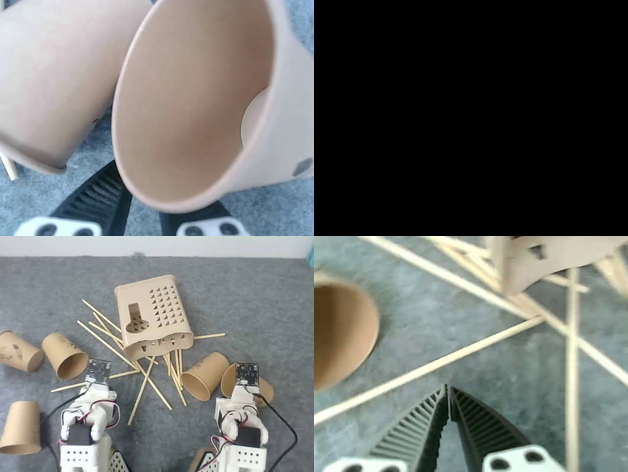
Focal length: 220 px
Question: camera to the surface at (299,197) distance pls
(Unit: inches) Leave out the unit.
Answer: 5.4

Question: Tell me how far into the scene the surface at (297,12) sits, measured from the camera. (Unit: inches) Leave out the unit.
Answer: 5.9

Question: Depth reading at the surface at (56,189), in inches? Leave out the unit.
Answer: 5.4

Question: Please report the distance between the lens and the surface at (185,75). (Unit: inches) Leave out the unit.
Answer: 4.6

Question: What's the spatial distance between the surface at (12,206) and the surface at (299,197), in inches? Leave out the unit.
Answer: 7.0

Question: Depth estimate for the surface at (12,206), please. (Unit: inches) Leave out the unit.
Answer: 5.3

